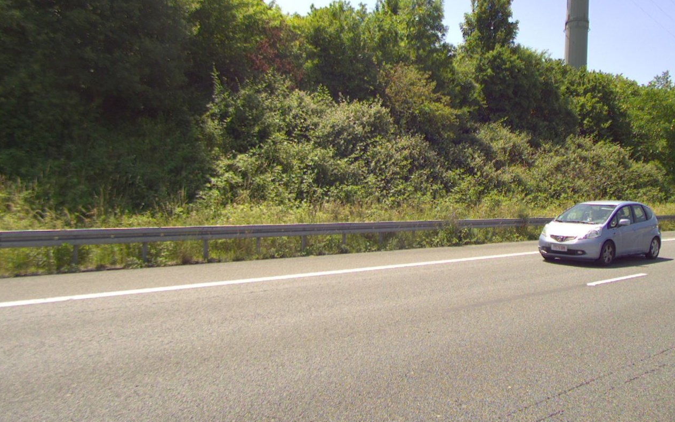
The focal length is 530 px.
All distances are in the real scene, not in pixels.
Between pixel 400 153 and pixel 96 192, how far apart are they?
446 inches

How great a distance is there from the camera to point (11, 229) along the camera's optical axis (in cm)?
1135

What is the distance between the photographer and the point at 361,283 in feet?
29.9

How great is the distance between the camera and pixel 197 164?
17.6 meters

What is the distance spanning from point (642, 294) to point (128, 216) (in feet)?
40.3

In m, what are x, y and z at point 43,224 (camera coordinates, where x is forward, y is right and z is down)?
(13.23, -6.78, 0.29)

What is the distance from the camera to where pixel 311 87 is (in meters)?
25.1

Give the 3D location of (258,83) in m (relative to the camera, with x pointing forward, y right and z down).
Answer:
(23.34, -3.33, -5.30)

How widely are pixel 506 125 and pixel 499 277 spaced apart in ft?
84.0

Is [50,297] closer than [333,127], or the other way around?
[50,297]

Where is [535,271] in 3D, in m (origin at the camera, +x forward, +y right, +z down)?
(10.42, 4.04, 1.20)

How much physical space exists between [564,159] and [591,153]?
107 inches

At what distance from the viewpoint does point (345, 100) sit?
23.5 meters

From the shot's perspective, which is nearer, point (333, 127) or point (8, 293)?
point (8, 293)

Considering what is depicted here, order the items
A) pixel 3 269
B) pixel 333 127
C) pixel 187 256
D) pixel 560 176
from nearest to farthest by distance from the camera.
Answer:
1. pixel 3 269
2. pixel 187 256
3. pixel 333 127
4. pixel 560 176

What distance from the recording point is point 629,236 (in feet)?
39.5

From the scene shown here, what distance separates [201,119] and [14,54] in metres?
5.83

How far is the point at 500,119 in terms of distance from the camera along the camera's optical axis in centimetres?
3145

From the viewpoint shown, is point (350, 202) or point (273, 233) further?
point (350, 202)

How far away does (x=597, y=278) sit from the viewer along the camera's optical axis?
9.44 m

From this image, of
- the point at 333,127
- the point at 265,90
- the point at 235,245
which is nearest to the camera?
the point at 235,245

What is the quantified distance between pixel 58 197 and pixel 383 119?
1317 centimetres

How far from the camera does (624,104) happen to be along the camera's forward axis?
3941 cm
